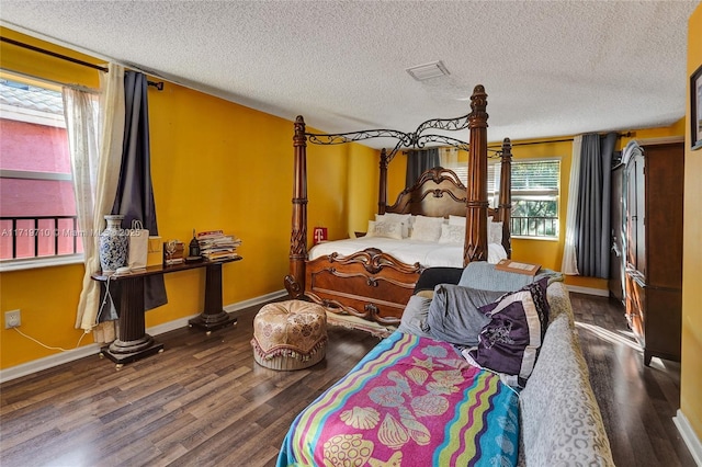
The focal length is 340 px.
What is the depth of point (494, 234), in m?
4.18
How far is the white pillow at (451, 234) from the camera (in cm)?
434.0
